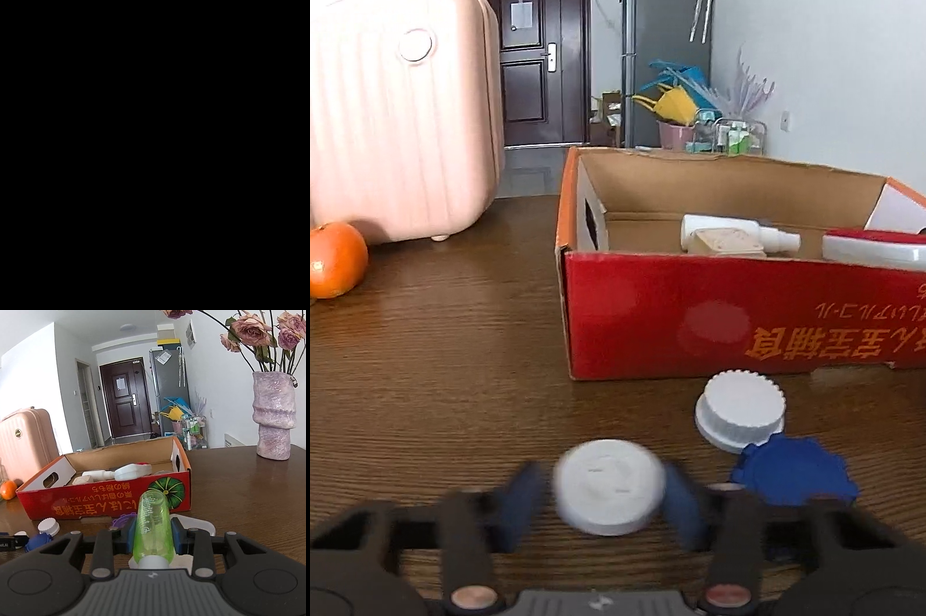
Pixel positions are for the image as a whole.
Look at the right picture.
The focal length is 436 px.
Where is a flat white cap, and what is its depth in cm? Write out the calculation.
Location: (609, 485)
Edges: (609, 439), (609, 536)
Apparent span = 536 - 439 = 97 px
Actual span ~ 3.5 cm
Distance = focal length * actual span / apparent span = 436 * 3.5 / 97 = 15.7 cm
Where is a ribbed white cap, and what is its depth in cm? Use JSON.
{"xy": [739, 407], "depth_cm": 18.0}
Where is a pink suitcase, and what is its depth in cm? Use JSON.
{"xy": [349, 109], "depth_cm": 25.5}
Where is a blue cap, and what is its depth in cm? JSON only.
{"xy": [790, 471], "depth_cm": 15.2}
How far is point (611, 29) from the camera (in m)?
3.331
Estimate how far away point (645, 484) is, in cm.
14.4
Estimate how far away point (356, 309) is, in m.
0.275
